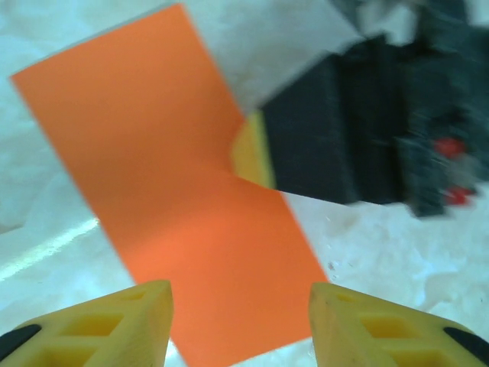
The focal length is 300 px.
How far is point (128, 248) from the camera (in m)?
0.166
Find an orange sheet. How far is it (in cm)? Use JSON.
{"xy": [134, 107], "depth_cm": 16.6}
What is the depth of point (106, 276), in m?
0.162
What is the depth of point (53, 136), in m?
0.154
